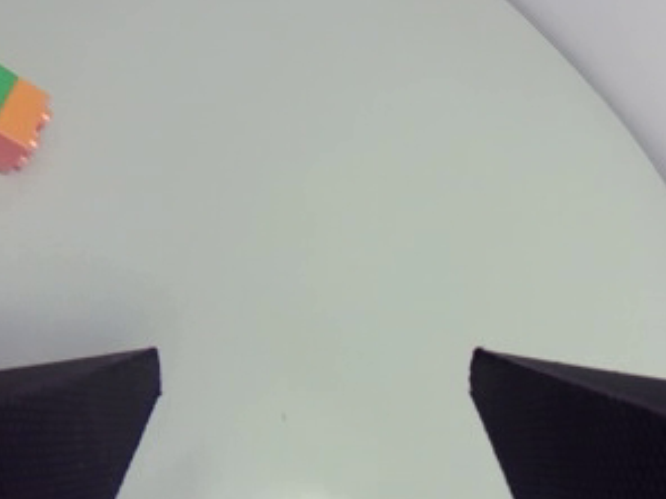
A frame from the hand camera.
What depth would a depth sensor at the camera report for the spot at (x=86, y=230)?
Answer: 217 mm, roughly.
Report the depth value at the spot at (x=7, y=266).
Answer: 191 mm or so.
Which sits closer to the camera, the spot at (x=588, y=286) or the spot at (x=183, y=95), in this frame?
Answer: The nearer one is the spot at (x=183, y=95).
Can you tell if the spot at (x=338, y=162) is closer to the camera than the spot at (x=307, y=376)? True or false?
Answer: False.
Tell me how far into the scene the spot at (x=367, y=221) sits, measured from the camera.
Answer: It's roughly 296 mm from the lens.
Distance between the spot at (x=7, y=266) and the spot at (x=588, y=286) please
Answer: Around 393 mm.
